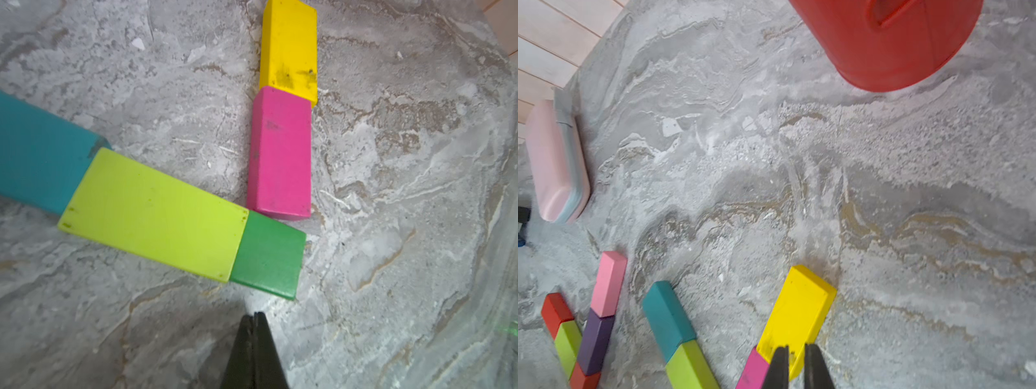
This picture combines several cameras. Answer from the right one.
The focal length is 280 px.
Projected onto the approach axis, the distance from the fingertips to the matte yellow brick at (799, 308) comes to 66 mm.
